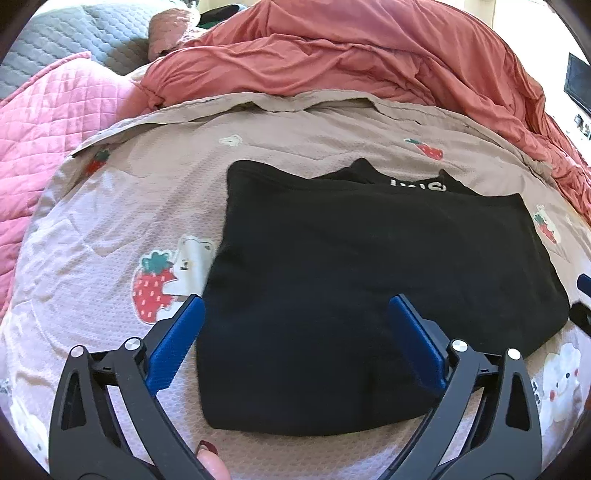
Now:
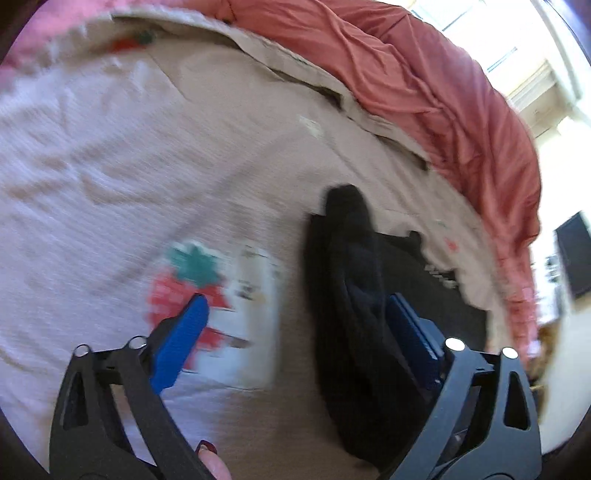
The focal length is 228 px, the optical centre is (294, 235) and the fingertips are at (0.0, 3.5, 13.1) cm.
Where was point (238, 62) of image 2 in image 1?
[165, 132]
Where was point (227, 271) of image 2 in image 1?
[174, 258]
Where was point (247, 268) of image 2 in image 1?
[184, 251]
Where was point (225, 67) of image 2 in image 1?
[157, 142]
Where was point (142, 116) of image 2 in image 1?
[115, 202]
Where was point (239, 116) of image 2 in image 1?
[173, 167]
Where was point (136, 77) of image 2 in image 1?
[105, 183]
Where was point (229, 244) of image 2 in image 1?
[173, 242]
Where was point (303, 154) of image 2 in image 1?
[224, 163]
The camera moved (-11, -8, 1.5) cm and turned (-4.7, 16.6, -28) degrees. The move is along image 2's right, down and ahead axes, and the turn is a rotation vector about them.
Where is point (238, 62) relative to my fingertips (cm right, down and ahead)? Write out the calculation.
Match in image 1: (165, 132)
Lens distortion: too large to triangulate
Estimated depth ≈ 21.0 cm
Right of the camera ≈ -6.8 cm
Down from the camera ≈ -21.0 cm
From the fingertips = (right, down, depth) − fingertips = (-6.8, -21.0, 21.0) − (0.0, 3.5, 13.1) = (-6.8, -24.5, 7.9) cm
Would the fingertips close on that exact spot? no
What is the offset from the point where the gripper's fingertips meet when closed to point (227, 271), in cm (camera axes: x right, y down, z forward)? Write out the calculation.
Match in image 1: (174, 258)
Lens distortion: too large to triangulate
Estimated depth ≈ 13.1 cm
Right of the camera ≈ -4.0 cm
Down from the camera ≈ 2.1 cm
From the fingertips = (right, down, depth) − fingertips = (-4.0, 2.1, 13.1) − (0.0, 3.5, 13.1) = (-4.0, -1.4, 0.0) cm
Would the fingertips close on that exact spot? maybe
